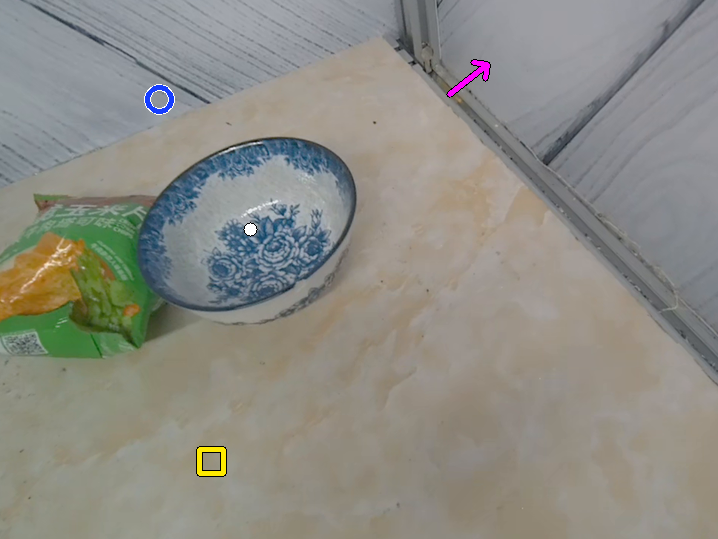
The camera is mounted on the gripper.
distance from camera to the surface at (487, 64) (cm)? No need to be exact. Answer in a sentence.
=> The distance between the camera and the surface at (487, 64) comes out to 41 cm.
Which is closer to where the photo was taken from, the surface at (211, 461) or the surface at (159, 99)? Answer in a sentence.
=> Of the surface at (211, 461) and the surface at (159, 99), the camera is closer to the surface at (211, 461).
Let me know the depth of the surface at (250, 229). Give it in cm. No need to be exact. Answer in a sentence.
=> Measured from the camera, the surface at (250, 229) is 33 cm away.
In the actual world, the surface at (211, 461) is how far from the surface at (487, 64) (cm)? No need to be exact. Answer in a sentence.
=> Measured in 3D, the distance from the surface at (211, 461) to the surface at (487, 64) is 34 cm.
